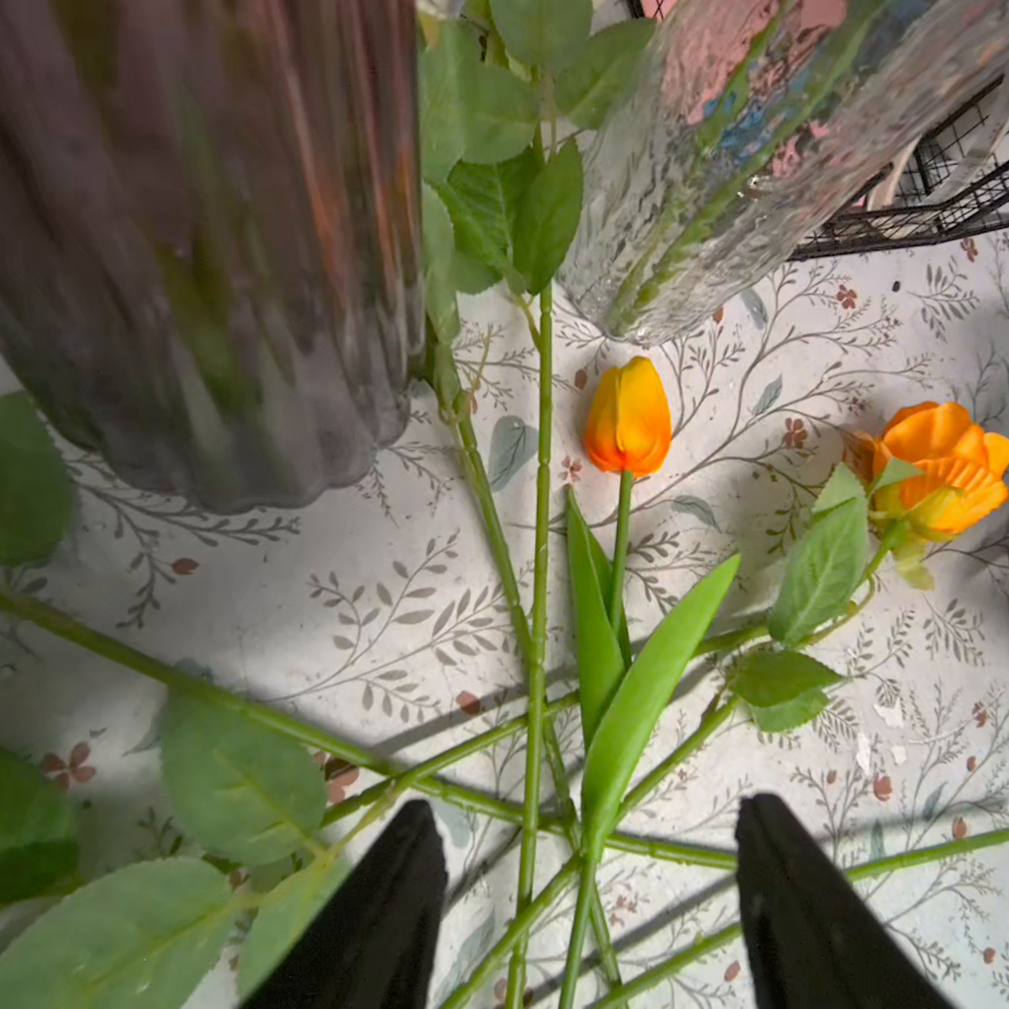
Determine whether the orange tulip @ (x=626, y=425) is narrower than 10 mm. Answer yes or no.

No.

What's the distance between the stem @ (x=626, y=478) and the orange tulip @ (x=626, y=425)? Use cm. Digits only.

1.9

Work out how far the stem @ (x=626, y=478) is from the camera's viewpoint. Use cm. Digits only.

22.0

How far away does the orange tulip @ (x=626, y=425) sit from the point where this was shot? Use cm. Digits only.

21.3

